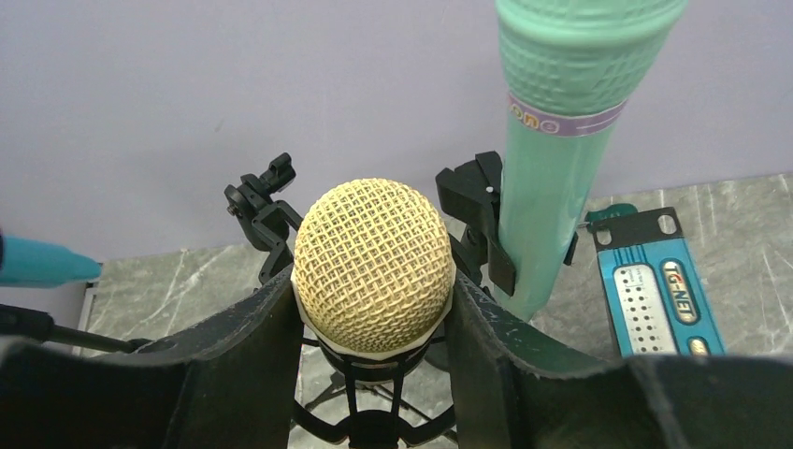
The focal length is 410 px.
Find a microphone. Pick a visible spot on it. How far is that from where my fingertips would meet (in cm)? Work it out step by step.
Where the fingertips would meet: pixel (378, 274), depth ≈ 14.9 cm
Microphone: pixel (372, 271), depth ≈ 11.4 cm
Ahead = object depth − fingertip depth = 11.4 − 14.9 = -3.5 cm
Right of the fingertips ≈ 0.0 cm
Down from the fingertips ≈ -0.5 cm
Straight-line distance = √(ahead² + right² + down²) = √((-3.5)² + 0.0² + (-0.5)²) = 3.5 cm
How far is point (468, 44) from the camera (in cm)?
31.9
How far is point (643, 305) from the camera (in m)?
0.207
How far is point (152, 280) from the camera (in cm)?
54.2
